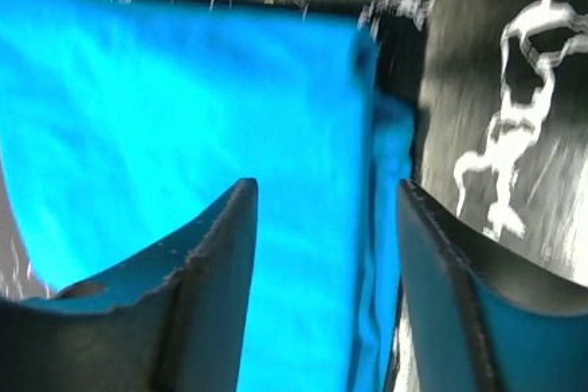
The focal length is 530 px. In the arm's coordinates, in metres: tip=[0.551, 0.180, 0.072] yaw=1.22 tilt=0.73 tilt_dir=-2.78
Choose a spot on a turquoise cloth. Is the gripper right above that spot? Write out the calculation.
Turquoise cloth: pixel (133, 108)
Where the gripper would land: (394, 135)
Offset right in the picture: about -0.117 m
Offset up in the picture: about -0.003 m
Picture right, in the arm's axes = (cos(yaw), sin(yaw)) = (cos(1.22), sin(1.22)) = (0.344, 0.939)
Picture up, in the arm's axes = (-sin(yaw), cos(yaw)) = (-0.939, 0.344)
Move = offset right * picture right + offset up * picture up = -0.117 * (0.344, 0.939) + (-0.003) * (-0.939, 0.344) = (-0.037, -0.111) m
Target = tip + move = (0.551, 0.180) + (-0.037, -0.111) = (0.514, 0.069) m
Length of the move = sqrt((-0.037)^2 + (-0.111)^2) = 0.117 m
Lined up (within 0.02 m)? 0.117 >= 0.02, so no
